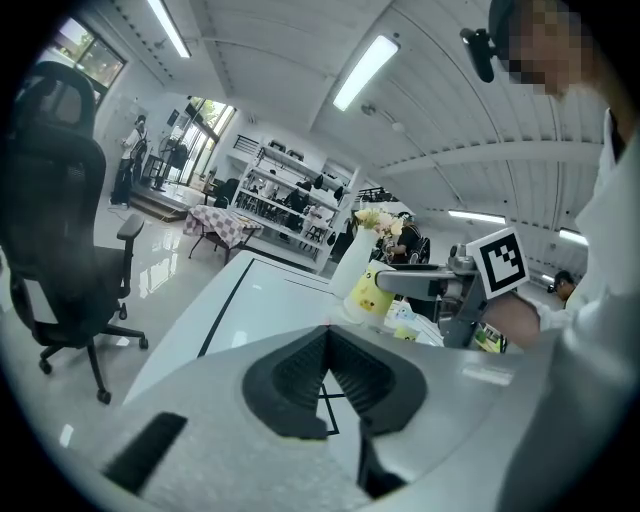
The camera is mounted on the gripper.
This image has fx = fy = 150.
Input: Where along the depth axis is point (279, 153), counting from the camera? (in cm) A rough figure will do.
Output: About 233 cm.
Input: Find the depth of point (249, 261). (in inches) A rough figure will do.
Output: About 17 in.
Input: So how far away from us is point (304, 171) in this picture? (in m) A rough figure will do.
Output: Estimated at 2.80 m.
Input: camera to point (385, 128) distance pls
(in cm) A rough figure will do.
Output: Approximately 198 cm.
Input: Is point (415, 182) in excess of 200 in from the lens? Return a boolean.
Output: false
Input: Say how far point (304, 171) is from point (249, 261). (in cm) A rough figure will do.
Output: I get 289 cm.
